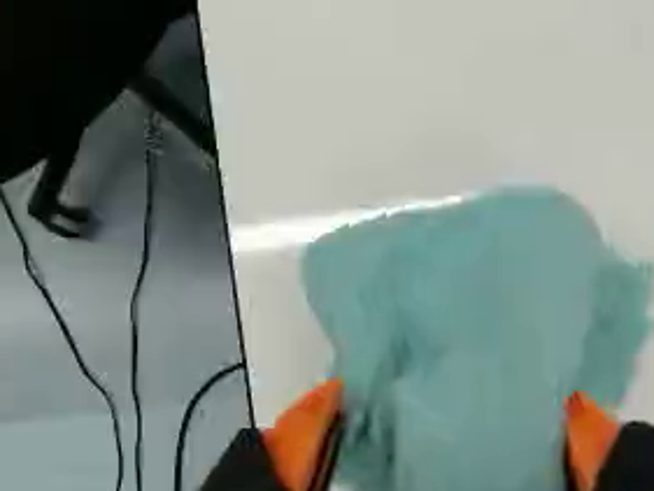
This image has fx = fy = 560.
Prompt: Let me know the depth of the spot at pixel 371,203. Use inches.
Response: 11.9 inches

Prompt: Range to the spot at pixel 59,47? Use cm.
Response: 68.1 centimeters

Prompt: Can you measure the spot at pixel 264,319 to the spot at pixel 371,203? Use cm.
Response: 8.3 centimeters

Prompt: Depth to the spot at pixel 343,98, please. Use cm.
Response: 31.5 centimeters

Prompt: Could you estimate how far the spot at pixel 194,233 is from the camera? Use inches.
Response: 46.4 inches

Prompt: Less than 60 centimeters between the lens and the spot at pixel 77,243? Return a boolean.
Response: false

